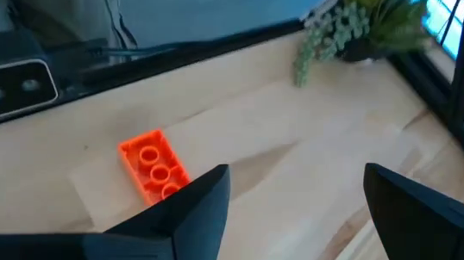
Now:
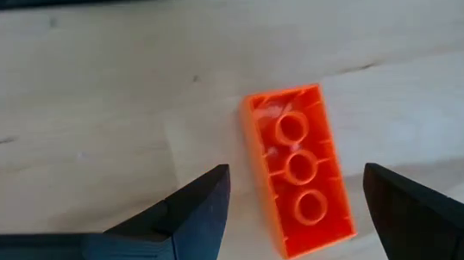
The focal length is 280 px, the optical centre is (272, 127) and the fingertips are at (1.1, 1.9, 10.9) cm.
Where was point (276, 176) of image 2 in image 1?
[147, 184]
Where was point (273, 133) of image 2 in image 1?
[139, 160]
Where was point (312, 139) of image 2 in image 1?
[164, 158]
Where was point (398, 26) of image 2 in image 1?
[212, 86]
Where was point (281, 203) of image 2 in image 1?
[152, 195]
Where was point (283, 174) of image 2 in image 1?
[150, 181]
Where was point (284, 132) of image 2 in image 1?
[146, 158]
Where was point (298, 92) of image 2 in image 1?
[148, 134]
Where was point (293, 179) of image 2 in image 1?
[157, 181]
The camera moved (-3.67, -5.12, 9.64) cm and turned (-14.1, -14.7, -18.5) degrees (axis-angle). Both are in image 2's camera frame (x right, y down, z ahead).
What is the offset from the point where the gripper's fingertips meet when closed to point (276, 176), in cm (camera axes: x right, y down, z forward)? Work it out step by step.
Match in image 1: (147, 184)
Lens distortion: small
With the camera's turn undone = (147, 184) rotated by (14.1, 14.7, 18.5) degrees = (226, 85)
Shift in y = 85 - 176 = -91 px
Pixels from centre = 85 - 127 = -42 px
Depth = (focal length * move down - pixels from centre * move ahead) / shift = (280 * (-5.12) - (-42) * 9.64) / (-91) = (-1433.6 - (-404.88)) / (-91) = -1028.72 / (-91) = 11.3 cm
Right of the camera = (x - centre x) * depth / focal length = (276 - 272) * 11.3 / 280 = 0.2 cm
Down from the camera = (y - centre y) * depth / focal length = (176 - 127) * 11.3 / 280 = 2.0 cm
Offset = (right, down, depth) - fingertips = (0.2, 2.0, 11.3) - (1.1, 1.9, 10.9) = (-0.9, 0.1, 0.4) cm
Would closing now pinch that exact spot? yes
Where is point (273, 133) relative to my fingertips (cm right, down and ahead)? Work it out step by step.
Match in image 1: (139, 160)
Lens distortion: small
With the camera's turn undone = (139, 160) rotated by (14.1, 14.7, 18.5) degrees = (224, 62)
Shift in y = 62 - 133 = -71 px
Pixels from centre = 62 - 127 = -65 px
Depth = (focal length * move down - pixels from centre * move ahead) / shift = (280 * (-5.12) - (-65) * 9.64) / (-71) = (-1433.6 - (-626.6)) / (-71) = -807 / (-71) = 11.4 cm
Right of the camera = (x - centre x) * depth / focal length = (273 - 272) * 11.4 / 280 = 0.0 cm
Down from the camera = (y - centre y) * depth / focal length = (133 - 127) * 11.4 / 280 = 0.2 cm
Offset = (right, down, depth) - fingertips = (0.0, 0.2, 11.4) - (1.1, 1.9, 10.9) = (-1.1, -1.7, 0.5) cm
Would closing now pinch that exact spot? maybe
